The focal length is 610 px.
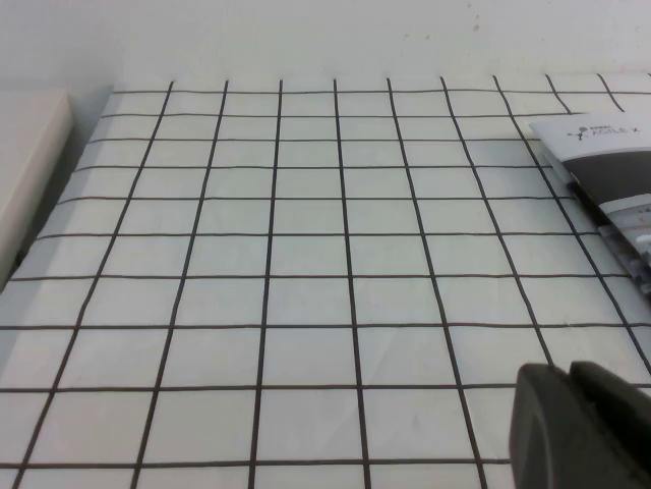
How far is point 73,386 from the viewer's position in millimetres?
298

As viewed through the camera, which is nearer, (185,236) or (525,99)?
(185,236)

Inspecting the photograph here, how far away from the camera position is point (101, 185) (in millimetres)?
431

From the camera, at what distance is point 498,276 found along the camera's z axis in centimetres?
36.3

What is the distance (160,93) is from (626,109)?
1.316ft

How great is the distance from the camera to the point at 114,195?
42.2 centimetres

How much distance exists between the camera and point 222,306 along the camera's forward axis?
1.118ft

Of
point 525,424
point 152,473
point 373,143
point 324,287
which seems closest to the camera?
point 525,424

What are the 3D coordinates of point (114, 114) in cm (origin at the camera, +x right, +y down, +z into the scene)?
(-17.0, -11.4, 50.8)

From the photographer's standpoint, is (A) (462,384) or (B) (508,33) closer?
(A) (462,384)

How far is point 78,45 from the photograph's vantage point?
0.517 m

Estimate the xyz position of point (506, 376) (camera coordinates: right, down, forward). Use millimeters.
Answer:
(92, 61, 307)

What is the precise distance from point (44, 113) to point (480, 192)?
351mm

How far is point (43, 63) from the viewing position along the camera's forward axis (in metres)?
0.524

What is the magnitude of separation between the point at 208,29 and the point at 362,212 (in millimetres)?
229

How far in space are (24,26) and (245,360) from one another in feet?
1.202

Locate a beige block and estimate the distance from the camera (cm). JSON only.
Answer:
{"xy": [25, 153], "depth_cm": 45.7}

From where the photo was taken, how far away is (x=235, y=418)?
0.935 feet
